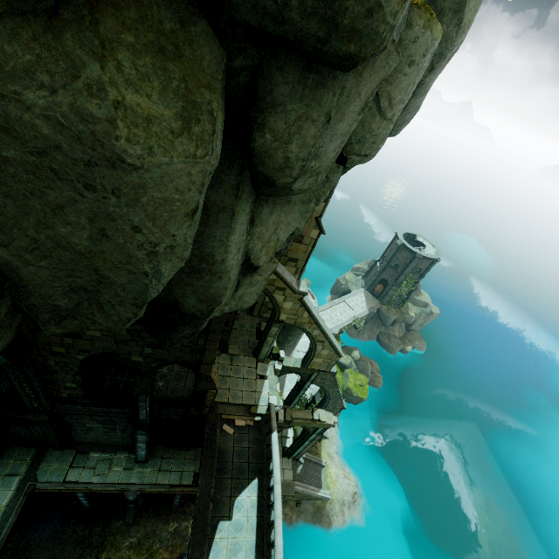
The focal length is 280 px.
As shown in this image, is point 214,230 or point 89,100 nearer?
point 89,100

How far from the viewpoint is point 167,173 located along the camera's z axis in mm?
3270

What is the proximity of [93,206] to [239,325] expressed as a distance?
1970cm

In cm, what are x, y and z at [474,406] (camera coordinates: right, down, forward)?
(3475, 2262, 4975)

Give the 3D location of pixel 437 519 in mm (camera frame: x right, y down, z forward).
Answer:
(19407, 29514, 34406)

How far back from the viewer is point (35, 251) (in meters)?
3.94

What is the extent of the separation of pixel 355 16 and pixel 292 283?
13428 mm

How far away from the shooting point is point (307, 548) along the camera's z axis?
24.3m

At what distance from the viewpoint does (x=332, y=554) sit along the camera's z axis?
2450 cm

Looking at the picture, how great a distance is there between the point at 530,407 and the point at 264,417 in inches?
2300

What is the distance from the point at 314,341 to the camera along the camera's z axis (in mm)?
19609

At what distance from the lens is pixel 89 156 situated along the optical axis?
2.86 meters

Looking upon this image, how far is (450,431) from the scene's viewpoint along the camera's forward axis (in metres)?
45.6

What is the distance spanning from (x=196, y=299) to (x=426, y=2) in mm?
8817

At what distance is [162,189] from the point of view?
342cm

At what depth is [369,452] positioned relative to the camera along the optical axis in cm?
3331

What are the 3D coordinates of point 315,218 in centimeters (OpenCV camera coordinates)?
(231, -387, 1781)

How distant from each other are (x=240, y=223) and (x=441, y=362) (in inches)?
2408

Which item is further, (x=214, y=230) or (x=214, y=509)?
(x=214, y=509)

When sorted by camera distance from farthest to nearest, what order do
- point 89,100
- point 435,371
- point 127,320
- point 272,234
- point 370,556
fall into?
point 435,371
point 370,556
point 272,234
point 127,320
point 89,100

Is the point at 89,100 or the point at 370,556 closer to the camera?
the point at 89,100

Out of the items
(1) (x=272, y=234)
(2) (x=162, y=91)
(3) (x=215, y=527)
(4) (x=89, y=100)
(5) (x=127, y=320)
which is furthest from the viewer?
(3) (x=215, y=527)

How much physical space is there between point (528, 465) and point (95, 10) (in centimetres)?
5889
